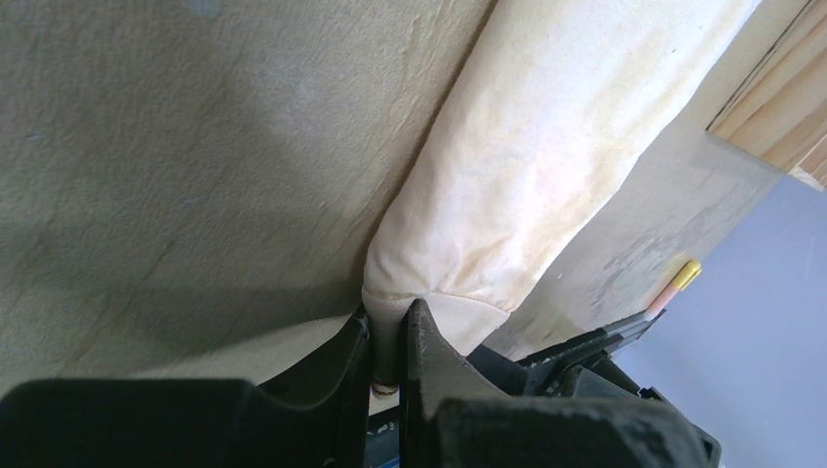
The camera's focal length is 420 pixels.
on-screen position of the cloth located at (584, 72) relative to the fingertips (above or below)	above
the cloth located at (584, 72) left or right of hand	right
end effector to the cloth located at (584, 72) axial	0.030 m
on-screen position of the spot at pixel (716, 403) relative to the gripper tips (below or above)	below
